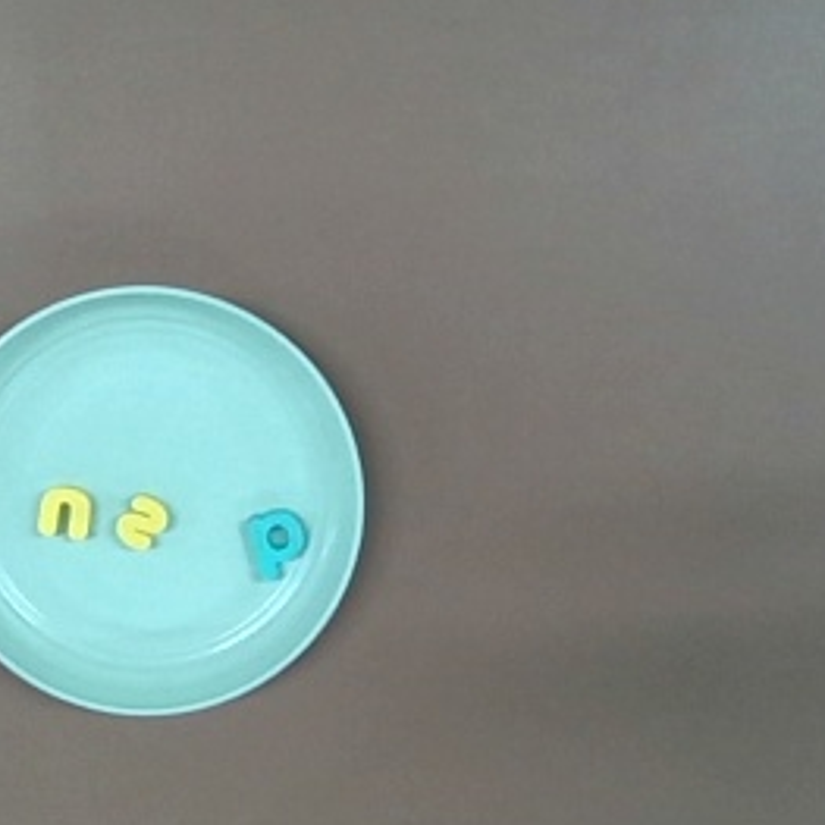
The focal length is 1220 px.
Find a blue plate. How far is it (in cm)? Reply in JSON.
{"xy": [152, 403], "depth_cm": 56.4}
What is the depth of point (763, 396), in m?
0.571
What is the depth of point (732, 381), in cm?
57.0
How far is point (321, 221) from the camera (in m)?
0.557
